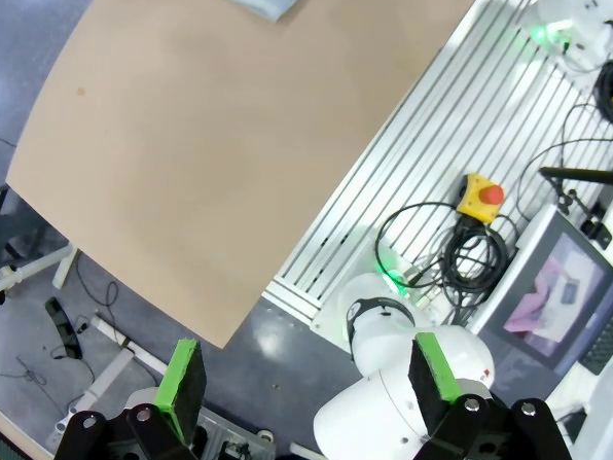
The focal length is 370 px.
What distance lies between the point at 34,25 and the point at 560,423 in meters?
2.702

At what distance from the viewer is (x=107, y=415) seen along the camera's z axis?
69.56 inches

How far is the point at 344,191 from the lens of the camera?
74.1 cm

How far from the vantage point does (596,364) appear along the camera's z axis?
29.21 inches

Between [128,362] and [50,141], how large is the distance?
1.276 metres

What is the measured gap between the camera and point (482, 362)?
39.5 centimetres

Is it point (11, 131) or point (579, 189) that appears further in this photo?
point (11, 131)

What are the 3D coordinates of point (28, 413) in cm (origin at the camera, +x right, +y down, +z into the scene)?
(-189.5, 121.7, 180.1)

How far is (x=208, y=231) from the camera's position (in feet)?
2.046

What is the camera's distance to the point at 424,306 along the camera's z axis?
0.758 m

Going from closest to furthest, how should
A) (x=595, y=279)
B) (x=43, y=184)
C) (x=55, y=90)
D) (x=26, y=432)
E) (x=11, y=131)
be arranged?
(x=55, y=90)
(x=43, y=184)
(x=595, y=279)
(x=11, y=131)
(x=26, y=432)

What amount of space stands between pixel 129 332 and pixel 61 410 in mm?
900

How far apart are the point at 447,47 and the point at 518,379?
77.5cm

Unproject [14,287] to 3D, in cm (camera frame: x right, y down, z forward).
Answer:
(-161.9, 30.0, 160.8)

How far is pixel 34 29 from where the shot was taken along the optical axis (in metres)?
1.347

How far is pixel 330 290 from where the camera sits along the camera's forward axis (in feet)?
2.581

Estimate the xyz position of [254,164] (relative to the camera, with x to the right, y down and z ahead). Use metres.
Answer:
(-0.084, -0.107, 0.599)

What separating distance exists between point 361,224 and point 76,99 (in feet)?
2.028

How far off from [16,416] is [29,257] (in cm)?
138.0

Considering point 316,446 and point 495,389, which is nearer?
point 495,389

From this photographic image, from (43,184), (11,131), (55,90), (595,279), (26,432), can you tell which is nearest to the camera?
(55,90)

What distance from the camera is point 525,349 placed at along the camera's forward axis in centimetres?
74.0

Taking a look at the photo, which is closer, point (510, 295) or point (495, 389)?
point (510, 295)
